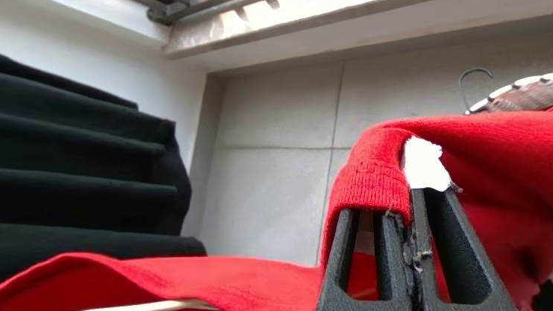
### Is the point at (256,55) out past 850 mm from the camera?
yes

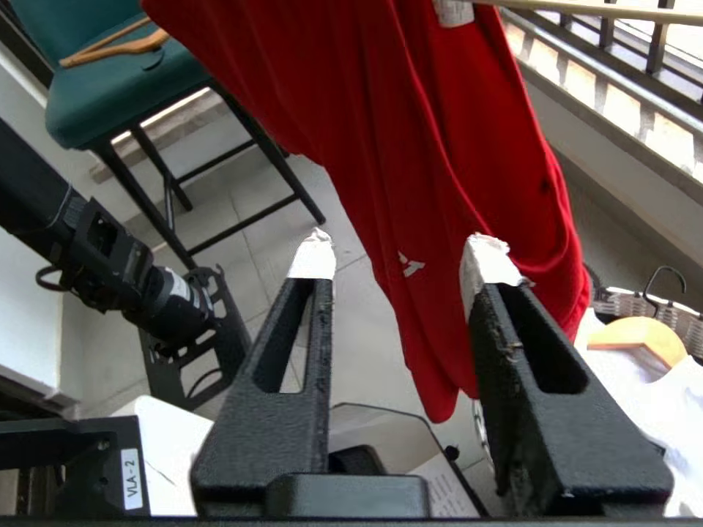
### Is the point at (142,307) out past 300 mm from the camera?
yes

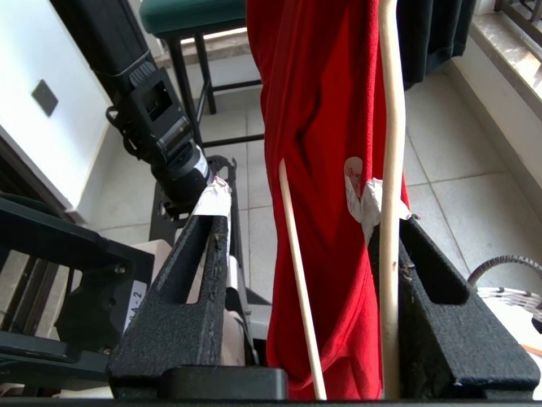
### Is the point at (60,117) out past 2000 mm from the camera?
no

